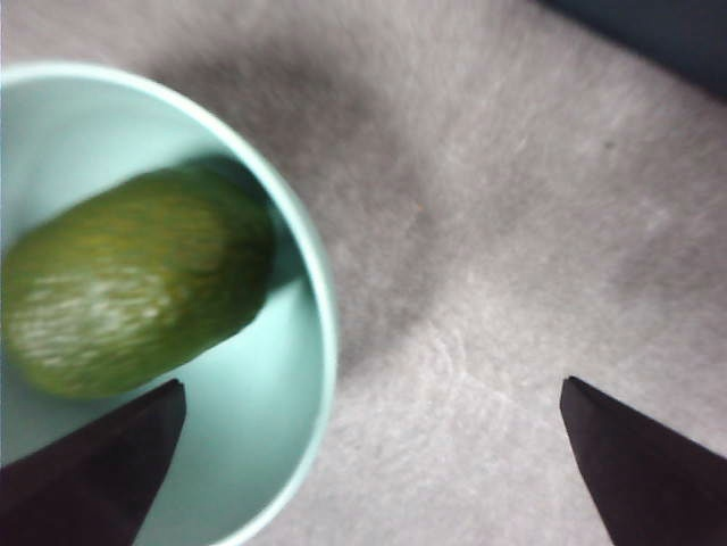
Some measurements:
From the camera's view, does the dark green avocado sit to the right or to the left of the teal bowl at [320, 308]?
Left.
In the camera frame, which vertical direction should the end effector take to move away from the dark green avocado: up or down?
Down.
